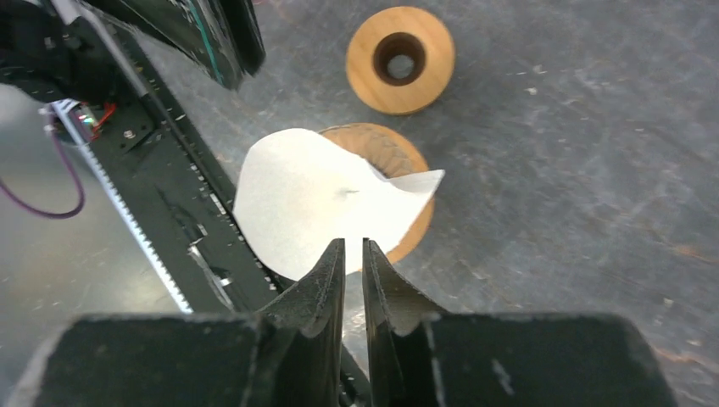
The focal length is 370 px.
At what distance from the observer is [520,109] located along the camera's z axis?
16.15 inches

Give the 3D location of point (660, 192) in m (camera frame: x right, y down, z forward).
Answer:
(0.322, -0.013, 0.386)

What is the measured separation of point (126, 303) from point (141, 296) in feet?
0.082

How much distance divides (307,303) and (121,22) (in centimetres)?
16.1

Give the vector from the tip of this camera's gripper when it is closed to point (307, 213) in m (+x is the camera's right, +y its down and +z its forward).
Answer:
(-0.027, -0.012, 0.060)

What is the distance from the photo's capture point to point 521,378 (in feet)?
0.101

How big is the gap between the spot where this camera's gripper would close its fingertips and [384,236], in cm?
5.5

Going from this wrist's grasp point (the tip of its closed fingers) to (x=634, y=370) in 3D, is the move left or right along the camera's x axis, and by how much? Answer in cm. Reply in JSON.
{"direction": "right", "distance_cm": 2.6}

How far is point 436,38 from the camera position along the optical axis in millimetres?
401

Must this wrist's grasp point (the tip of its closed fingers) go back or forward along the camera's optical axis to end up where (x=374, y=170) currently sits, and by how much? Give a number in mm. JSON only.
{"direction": "forward", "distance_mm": 45}

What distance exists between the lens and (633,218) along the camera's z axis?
390 millimetres

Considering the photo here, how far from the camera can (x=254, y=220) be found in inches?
8.70

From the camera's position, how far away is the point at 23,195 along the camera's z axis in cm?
53.0

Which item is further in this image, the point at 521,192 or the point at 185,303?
the point at 185,303

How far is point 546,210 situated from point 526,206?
0.069 ft

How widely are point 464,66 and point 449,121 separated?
65mm

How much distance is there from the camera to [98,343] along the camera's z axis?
0.107 ft

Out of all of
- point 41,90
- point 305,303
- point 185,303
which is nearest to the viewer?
point 305,303

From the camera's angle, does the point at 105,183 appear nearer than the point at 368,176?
No

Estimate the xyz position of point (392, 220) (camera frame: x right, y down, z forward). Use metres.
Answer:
(0.018, 0.009, 0.199)

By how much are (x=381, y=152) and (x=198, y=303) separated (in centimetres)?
34.0

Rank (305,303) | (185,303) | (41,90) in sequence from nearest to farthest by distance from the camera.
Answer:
1. (305,303)
2. (41,90)
3. (185,303)

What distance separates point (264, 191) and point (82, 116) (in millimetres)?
460

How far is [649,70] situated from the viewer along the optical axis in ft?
1.269

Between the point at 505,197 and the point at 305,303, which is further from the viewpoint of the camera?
the point at 505,197

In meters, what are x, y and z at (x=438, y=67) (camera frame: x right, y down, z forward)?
(0.089, -0.151, 0.401)

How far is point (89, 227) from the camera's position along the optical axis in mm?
509
